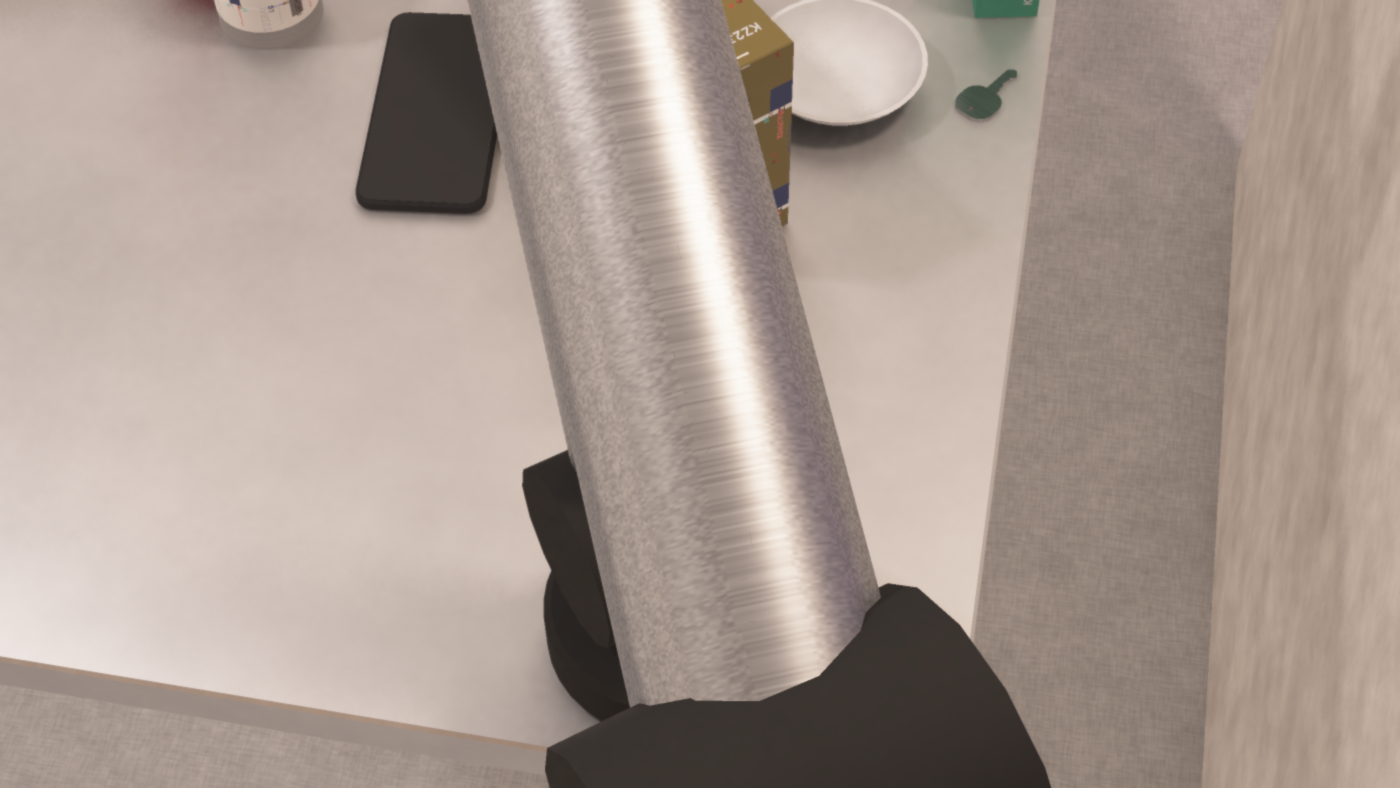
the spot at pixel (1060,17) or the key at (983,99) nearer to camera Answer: The key at (983,99).
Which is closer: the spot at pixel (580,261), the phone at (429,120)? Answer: The spot at pixel (580,261).
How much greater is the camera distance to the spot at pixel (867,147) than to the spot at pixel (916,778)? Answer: 0.78 m.
